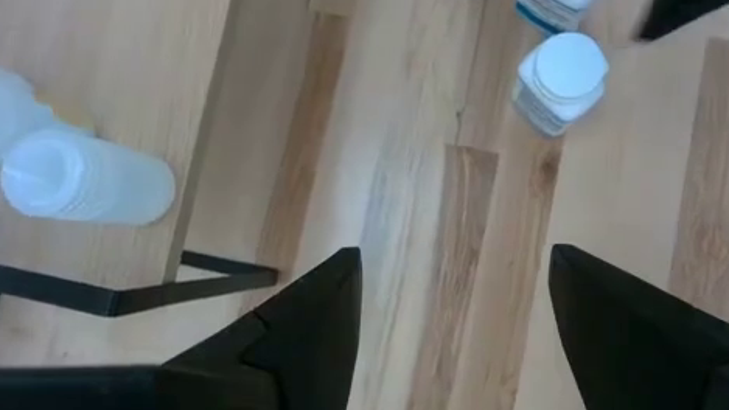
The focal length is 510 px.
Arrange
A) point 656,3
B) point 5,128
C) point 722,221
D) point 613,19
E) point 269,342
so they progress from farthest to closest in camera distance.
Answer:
1. point 613,19
2. point 722,221
3. point 656,3
4. point 5,128
5. point 269,342

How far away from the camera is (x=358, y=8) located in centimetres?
38.8

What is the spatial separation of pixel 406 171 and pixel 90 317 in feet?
0.87

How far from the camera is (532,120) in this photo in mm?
345

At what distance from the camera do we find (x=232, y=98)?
0.40 meters

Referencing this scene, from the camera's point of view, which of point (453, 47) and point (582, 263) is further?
point (453, 47)

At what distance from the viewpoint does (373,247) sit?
14.58 inches

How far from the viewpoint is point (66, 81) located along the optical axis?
0.836 ft

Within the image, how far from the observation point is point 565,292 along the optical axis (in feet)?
0.31

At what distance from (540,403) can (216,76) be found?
0.29 m

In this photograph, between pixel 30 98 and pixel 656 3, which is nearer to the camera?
pixel 30 98

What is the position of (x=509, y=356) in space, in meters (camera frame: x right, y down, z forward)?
(0.101, 0.105, 0.347)

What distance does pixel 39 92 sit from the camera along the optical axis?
256mm

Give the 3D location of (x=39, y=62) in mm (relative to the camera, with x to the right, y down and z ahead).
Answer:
(-160, -71, 258)

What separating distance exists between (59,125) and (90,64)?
0.04 m

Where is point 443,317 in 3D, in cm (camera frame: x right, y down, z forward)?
(5.7, 8.0, 35.7)

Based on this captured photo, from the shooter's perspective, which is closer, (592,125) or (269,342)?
(269,342)

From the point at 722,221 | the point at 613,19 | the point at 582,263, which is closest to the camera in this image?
the point at 582,263

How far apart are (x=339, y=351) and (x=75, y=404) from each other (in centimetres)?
5.1

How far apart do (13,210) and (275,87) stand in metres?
0.20

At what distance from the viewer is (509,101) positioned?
362mm

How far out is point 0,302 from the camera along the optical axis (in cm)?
41.8

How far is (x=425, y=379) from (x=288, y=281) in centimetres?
12.1
